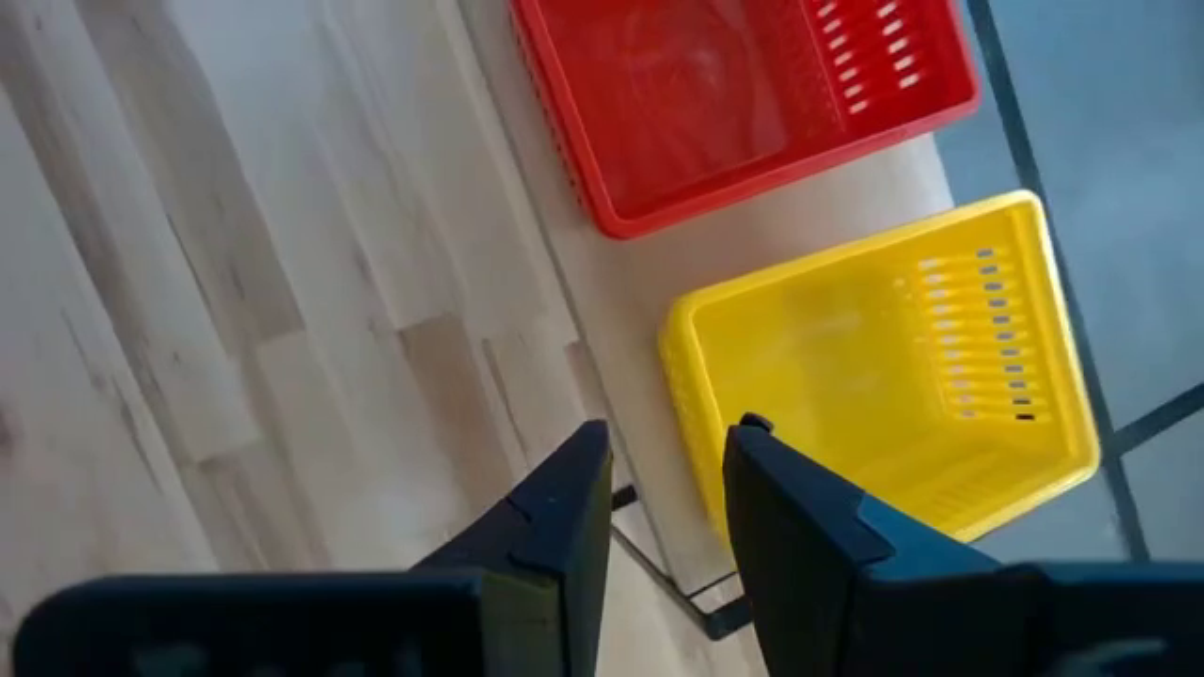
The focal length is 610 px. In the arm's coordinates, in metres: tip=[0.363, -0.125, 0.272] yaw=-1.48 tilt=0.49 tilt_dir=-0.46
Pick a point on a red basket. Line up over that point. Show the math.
Red basket: at (712, 96)
Going straight down, the gripper lands at: (510, 391)
Offset right in the picture ≈ 0.069 m
Offset up in the picture ≈ 0.129 m
Picture right, in the arm's axes = (cos(yaw), sin(yaw)) = (cos(-1.48), sin(-1.48)) = (0.091, -0.996)
Picture up, in the arm's axes = (-sin(yaw), cos(yaw)) = (0.996, 0.091)
Move = offset right × picture right + offset up × picture up = 0.069 × (0.091, -0.996) + 0.129 × (0.996, 0.091) = (0.135, -0.057) m
New position = tip + move = (0.363, -0.125) + (0.135, -0.057) = (0.498, -0.182) m
Distance to move = √(0.135² + (-0.057)²) = 0.147 m
Lined up already (within 0.02 m)? 0.147 ≥ 0.02, so no
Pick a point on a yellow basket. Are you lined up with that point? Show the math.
Yellow basket: at (888, 345)
Going straight down, the gripper lands at: (510, 391)
Offset right in the picture ≈ 0.154 m
Offset up in the picture ≈ 0.025 m
Picture right, in the arm's axes = (cos(yaw), sin(yaw)) = (cos(-1.48), sin(-1.48)) = (0.091, -0.996)
Picture up, in the arm's axes = (-sin(yaw), cos(yaw)) = (0.996, 0.091)
Move = offset right × picture right + offset up × picture up = 0.154 × (0.091, -0.996) + 0.025 × (0.996, 0.091) = (0.039, -0.151) m
New position = tip + move = (0.363, -0.125) + (0.039, -0.151) = (0.402, -0.276) m
Distance to move = √(0.039² + (-0.151)²) = 0.156 m
Lined up (within 0.02 m)? 0.156 ≥ 0.02, so no
